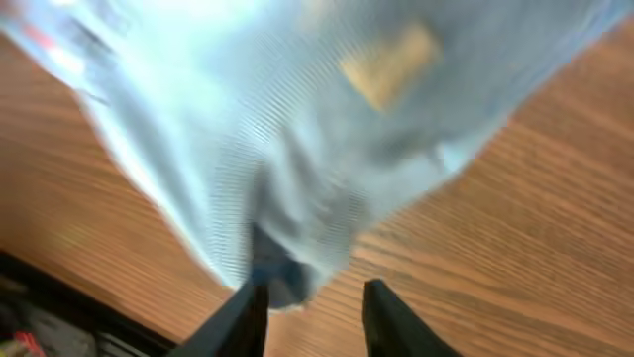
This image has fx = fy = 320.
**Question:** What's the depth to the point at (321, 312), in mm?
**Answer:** 220 mm.

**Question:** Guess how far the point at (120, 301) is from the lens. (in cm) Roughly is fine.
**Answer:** 28 cm.

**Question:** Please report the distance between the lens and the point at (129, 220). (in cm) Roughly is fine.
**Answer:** 24 cm.

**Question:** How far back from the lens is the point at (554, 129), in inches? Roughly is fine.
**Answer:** 5 in.

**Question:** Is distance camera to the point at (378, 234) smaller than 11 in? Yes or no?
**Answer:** Yes.

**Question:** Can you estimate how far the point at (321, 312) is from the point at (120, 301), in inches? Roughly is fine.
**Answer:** 7 in.

